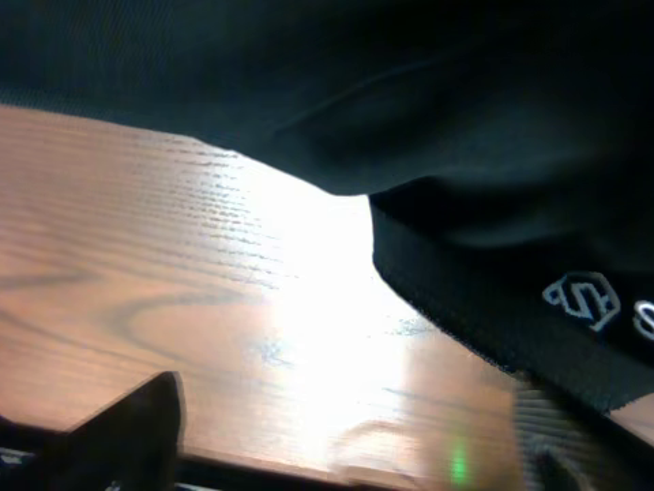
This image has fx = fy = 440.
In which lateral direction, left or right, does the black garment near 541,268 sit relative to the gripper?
Right.
